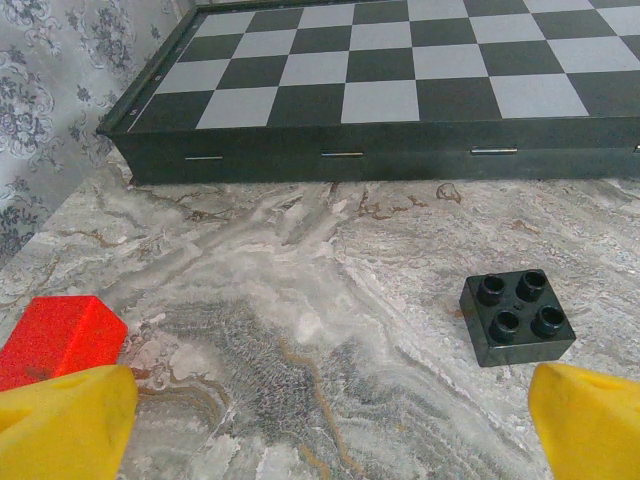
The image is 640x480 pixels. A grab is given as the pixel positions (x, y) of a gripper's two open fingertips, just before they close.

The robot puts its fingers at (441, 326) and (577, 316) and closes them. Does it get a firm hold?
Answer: Yes

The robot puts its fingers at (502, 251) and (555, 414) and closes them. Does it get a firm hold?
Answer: Yes

